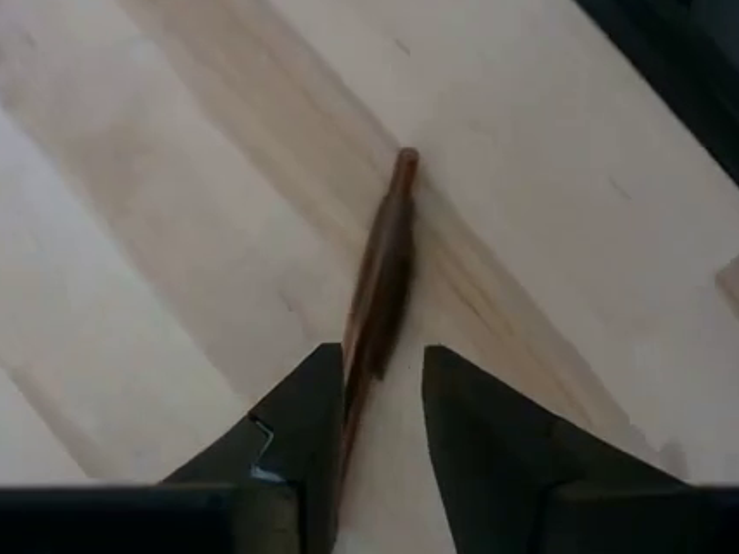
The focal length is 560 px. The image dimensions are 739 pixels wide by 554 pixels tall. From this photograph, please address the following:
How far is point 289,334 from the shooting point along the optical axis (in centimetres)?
16.2

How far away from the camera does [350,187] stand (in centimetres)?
16.5

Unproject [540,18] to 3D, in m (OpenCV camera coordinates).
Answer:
(0.051, -0.078, 0.171)

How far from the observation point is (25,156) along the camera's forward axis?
0.158 meters

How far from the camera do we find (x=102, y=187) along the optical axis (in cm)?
16.0

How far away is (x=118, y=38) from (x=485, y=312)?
5.36 inches

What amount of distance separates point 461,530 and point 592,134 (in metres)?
0.129

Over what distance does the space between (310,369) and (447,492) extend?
30mm

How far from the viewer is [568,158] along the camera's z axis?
170 mm

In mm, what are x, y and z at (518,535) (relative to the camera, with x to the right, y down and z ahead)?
(17, 30, 67)

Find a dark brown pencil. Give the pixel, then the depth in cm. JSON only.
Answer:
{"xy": [378, 283], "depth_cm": 15.9}

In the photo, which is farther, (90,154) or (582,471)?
(90,154)

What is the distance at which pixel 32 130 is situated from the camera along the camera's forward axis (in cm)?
15.8

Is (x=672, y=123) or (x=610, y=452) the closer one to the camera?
(x=610, y=452)

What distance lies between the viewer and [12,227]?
0.515 ft

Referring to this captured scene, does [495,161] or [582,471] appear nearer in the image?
[582,471]

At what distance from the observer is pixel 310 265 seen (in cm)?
16.3

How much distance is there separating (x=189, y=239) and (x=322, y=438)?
0.342ft
